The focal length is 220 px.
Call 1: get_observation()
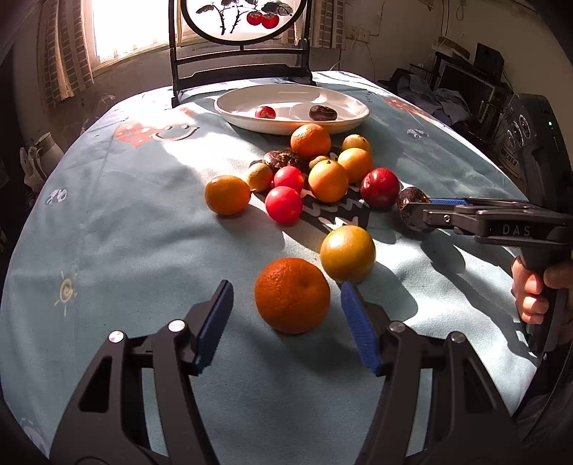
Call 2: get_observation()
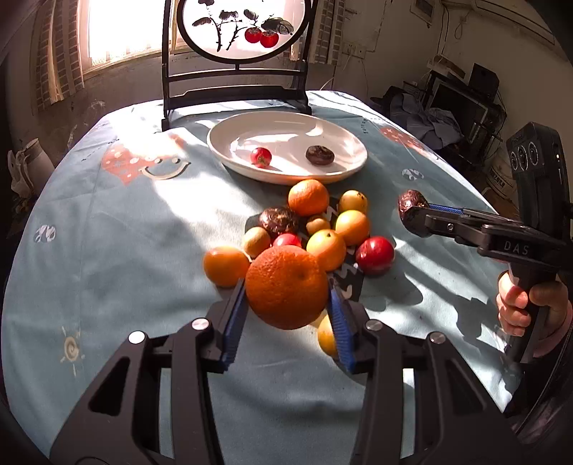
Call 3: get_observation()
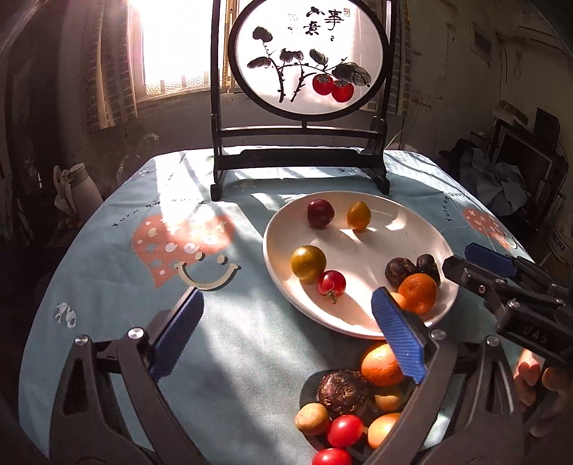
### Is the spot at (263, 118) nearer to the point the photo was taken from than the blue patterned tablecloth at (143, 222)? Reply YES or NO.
NO

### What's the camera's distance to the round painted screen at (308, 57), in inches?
12.5 inches

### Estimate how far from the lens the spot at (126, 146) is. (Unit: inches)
34.1 inches

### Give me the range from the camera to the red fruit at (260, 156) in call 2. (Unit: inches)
10.9 inches

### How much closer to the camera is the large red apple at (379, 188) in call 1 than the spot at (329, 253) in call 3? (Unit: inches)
3.8 inches

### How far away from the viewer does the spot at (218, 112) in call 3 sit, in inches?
14.0 inches

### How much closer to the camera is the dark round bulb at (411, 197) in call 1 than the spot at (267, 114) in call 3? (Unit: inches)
30.0 inches

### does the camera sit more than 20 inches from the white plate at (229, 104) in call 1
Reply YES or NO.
NO

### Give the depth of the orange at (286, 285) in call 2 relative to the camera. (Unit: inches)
3.8 inches

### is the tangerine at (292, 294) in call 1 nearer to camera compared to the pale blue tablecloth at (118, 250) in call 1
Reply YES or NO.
YES

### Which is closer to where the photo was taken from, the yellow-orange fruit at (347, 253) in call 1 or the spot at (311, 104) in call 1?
the yellow-orange fruit at (347, 253) in call 1

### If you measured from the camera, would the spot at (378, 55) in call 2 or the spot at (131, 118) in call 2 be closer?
the spot at (131, 118) in call 2

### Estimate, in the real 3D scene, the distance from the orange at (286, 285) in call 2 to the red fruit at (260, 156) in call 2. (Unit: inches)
8.6 inches

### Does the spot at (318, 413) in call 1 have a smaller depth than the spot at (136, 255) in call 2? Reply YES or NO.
YES

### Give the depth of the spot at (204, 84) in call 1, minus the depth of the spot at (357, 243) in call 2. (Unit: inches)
8.6 inches

